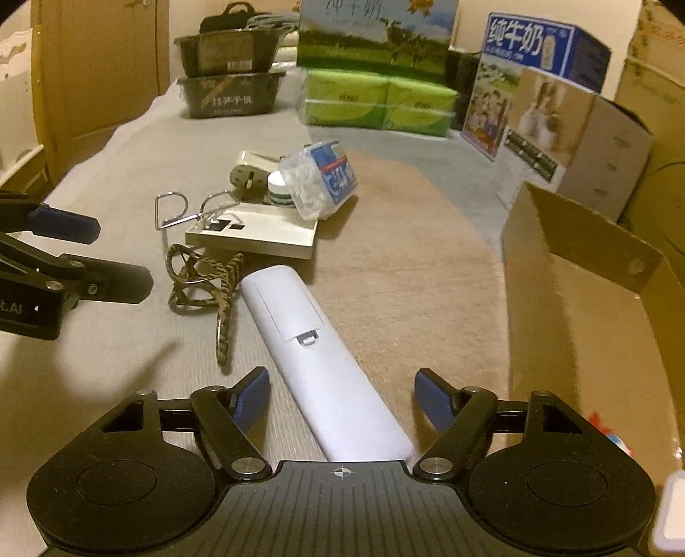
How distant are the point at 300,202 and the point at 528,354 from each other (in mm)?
195

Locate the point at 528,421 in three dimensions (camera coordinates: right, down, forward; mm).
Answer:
(48, 33, 69)

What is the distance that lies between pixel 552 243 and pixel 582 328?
0.338 ft

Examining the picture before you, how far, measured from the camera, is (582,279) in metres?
0.263

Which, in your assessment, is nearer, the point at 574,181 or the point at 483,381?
the point at 483,381

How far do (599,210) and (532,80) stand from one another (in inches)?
6.62

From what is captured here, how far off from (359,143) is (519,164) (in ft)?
0.743

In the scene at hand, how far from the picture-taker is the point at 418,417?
0.521 feet

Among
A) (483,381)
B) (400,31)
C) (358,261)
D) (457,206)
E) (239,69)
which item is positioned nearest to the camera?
(483,381)

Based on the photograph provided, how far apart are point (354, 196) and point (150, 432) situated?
286 mm

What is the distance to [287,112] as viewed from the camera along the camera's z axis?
523mm

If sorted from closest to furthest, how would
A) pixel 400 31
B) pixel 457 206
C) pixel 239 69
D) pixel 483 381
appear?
pixel 483 381 < pixel 457 206 < pixel 400 31 < pixel 239 69

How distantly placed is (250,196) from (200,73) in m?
0.366

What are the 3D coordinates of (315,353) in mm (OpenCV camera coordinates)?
(-14, 29, 164)

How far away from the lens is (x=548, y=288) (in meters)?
0.156

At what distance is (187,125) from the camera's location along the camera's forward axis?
452 millimetres

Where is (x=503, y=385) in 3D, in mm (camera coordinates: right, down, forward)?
(101, 55, 176)

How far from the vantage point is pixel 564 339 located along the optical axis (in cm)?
12.4

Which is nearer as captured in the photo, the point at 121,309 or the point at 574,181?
the point at 121,309

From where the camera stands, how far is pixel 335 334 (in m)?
0.176

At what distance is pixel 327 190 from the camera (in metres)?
0.237

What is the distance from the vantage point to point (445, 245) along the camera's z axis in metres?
0.270

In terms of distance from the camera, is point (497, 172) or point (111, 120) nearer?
point (497, 172)
